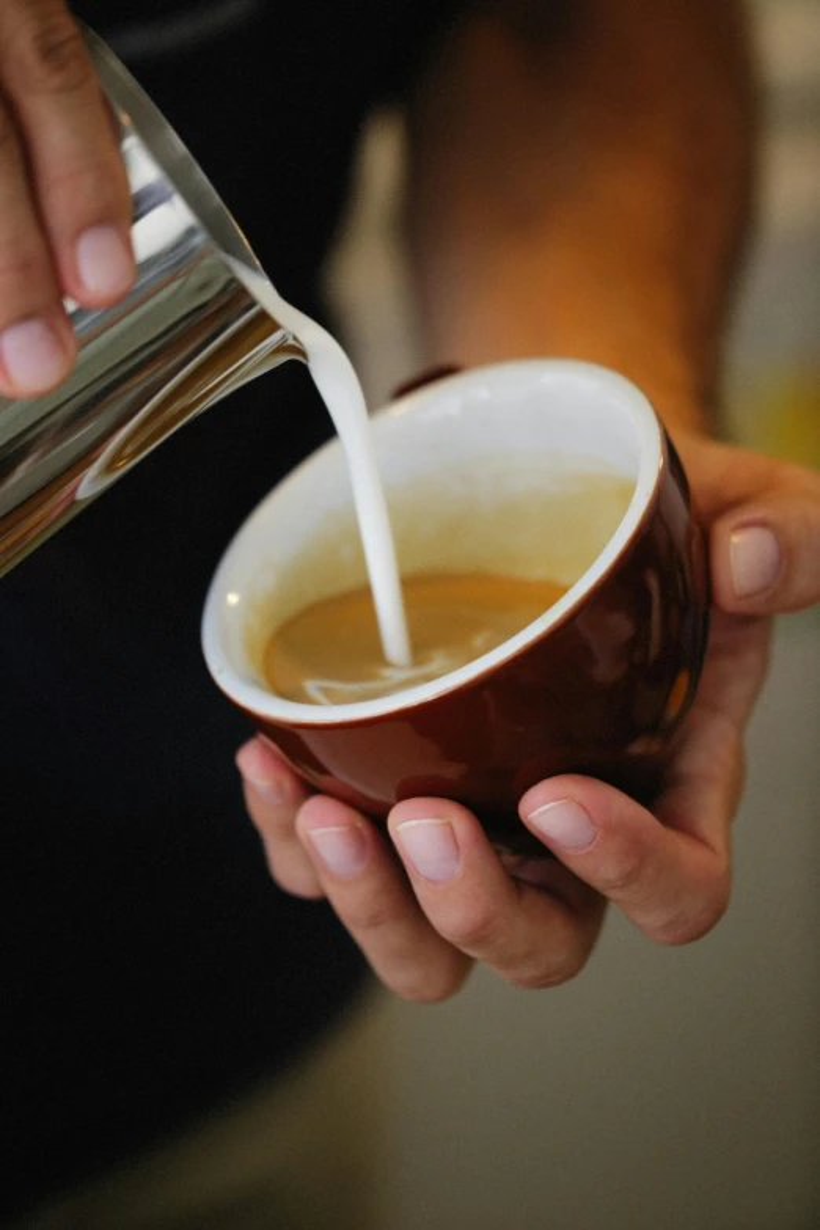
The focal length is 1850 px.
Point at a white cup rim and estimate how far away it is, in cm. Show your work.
Position in the image: (506, 647)
Edges: (236, 701), (657, 418)
Size in pixels = sqrt((657 - 236)^2 + (701 - 418)^2) = 507 px
True size: about 8.9 cm
Depth = focal length * true size / size in pixels = 1850 * 8.9 / 507 = 32.5 cm
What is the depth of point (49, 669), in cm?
45.0
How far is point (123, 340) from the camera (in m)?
0.296
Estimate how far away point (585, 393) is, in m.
0.360
